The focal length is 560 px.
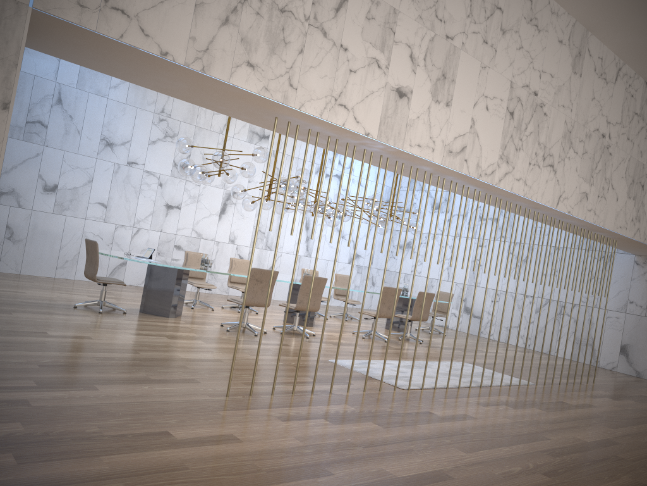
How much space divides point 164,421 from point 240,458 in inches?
28.9

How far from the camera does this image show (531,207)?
7.79 m

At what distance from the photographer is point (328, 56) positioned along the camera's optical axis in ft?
15.8

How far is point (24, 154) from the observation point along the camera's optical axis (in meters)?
10.6

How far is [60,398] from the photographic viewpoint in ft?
13.2

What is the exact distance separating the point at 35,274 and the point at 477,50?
9089mm

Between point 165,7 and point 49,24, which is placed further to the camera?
point 165,7

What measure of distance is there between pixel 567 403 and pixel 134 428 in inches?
225

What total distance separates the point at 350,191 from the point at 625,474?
1198 centimetres

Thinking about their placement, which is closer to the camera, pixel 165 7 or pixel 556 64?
pixel 165 7

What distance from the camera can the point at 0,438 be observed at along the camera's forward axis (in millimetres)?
3166

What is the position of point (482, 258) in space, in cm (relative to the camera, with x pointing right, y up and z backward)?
(416, -41, -1467)

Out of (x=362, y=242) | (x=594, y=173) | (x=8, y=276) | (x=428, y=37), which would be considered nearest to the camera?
(x=428, y=37)

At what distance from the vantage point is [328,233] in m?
15.6

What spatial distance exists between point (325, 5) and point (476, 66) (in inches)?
86.3

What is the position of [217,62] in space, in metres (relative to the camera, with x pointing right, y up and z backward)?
(-0.79, 1.34, -4.17)

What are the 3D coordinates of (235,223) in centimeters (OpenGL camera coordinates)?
(-214, 48, -1362)

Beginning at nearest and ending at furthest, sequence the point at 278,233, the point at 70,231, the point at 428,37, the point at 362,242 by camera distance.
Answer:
the point at 278,233, the point at 428,37, the point at 70,231, the point at 362,242

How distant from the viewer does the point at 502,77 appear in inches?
256

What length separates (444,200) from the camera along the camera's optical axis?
1589 centimetres

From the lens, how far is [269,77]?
14.7 feet

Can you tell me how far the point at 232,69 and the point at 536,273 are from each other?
1109 centimetres

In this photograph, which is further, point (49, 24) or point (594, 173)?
point (594, 173)
